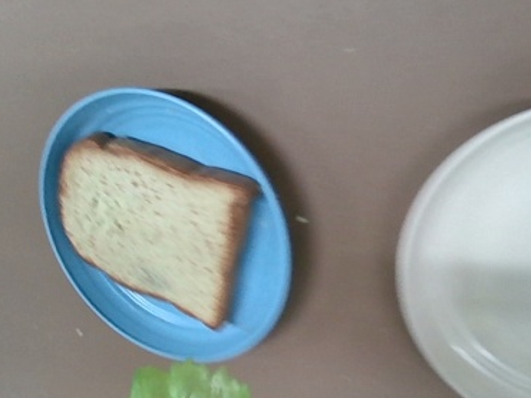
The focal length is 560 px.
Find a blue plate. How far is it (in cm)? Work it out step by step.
Pixel: (154, 117)
Endpoints: (75, 104), (255, 344)
Size in pixels = sqrt((255 - 75)**2 + (344 - 104)**2) = 300 px
Actual size ~ 22.1 cm
Distance = focal length * actual size / size in pixels = 560 * 22.1 / 300 = 41.3 cm
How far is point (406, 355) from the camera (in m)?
0.396
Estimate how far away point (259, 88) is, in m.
0.360
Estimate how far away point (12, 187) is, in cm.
50.6
